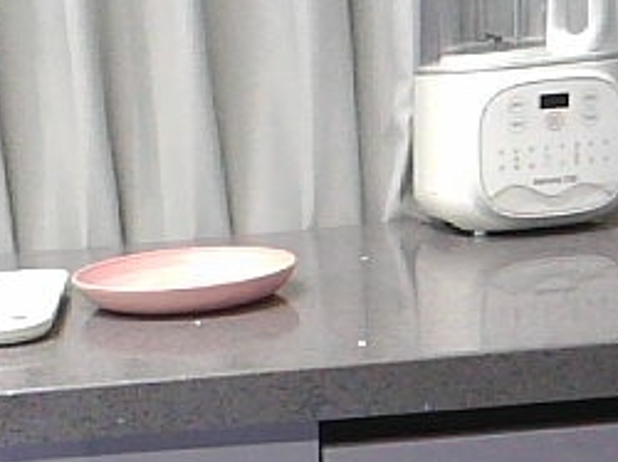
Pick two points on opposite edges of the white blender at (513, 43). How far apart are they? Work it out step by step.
Real span ≈ 22.2 cm
Edge pixels: (419, 43), (616, 43)
Span in the image = 616 - 419 = 197 px
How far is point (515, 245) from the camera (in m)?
1.213
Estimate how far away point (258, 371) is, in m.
0.839
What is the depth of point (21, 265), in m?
1.356
